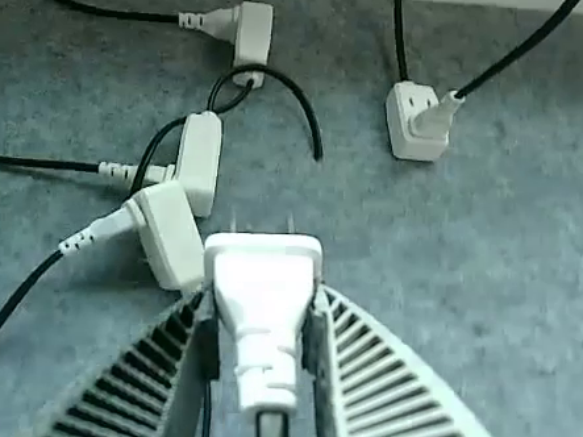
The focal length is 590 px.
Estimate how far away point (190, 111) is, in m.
0.36
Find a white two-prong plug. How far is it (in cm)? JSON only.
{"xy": [417, 119], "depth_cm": 35.9}
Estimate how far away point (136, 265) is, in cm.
30.0
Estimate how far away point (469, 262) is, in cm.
34.3
